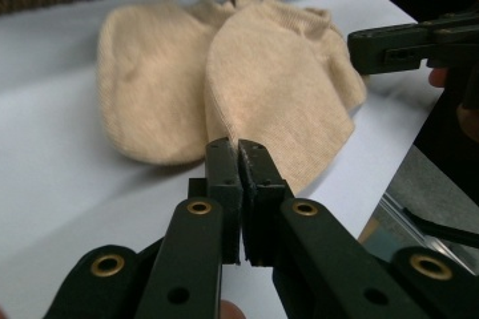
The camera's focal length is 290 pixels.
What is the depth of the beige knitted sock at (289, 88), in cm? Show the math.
True size ~ 7.5 cm
Edges: (213, 41), (353, 128)
Size in pixels = sqrt((353 - 213)**2 + (128 - 41)**2) = 165 px
Depth = focal length * true size / size in pixels = 290 * 7.5 / 165 = 13.2 cm
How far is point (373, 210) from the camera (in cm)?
14.2
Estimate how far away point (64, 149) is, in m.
0.10
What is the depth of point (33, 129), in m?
0.10
